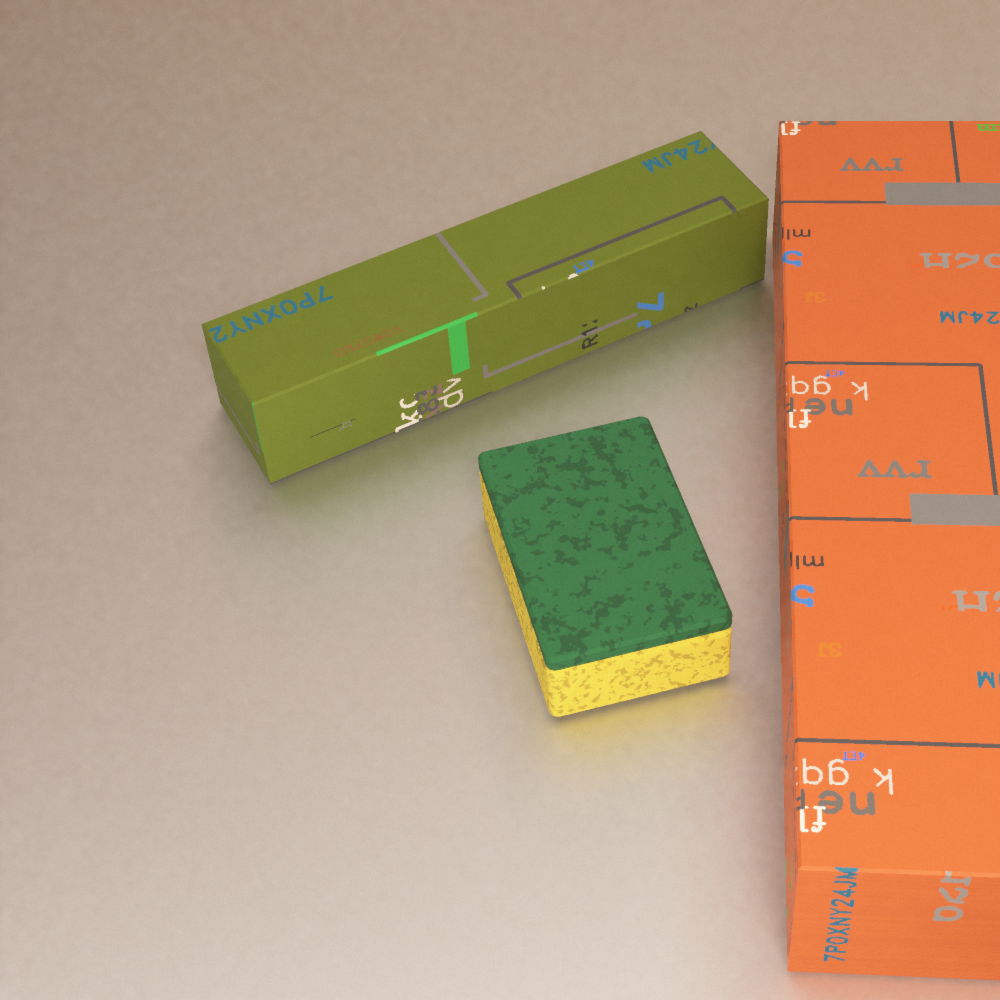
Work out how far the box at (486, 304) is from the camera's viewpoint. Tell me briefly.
About 65.0 centimetres.
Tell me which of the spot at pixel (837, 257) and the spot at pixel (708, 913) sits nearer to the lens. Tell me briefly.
The spot at pixel (708, 913).
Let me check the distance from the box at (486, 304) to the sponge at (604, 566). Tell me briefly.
Around 11.5 centimetres.
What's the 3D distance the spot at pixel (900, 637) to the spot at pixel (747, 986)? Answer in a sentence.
My estimate is 10.3 centimetres.
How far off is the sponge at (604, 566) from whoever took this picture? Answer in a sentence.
That's 58.4 centimetres.
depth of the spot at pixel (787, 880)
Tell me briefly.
Depth: 53.3 centimetres.
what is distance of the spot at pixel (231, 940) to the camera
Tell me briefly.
Roughly 54.1 centimetres.
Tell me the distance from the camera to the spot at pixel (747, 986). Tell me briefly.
52.2 centimetres from the camera.
